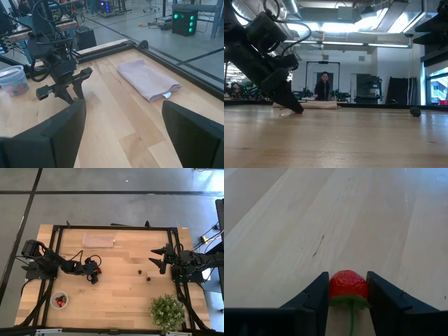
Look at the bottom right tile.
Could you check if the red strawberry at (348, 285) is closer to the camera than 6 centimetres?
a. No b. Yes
a.
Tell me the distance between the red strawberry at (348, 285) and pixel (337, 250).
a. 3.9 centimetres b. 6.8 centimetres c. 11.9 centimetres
a.
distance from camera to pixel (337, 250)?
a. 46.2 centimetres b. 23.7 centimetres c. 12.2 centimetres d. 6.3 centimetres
c.
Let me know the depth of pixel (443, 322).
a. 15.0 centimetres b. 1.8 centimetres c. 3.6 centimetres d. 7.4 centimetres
c.
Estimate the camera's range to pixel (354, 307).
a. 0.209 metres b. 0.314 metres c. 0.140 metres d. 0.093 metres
d.
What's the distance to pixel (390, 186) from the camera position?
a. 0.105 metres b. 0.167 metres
b.
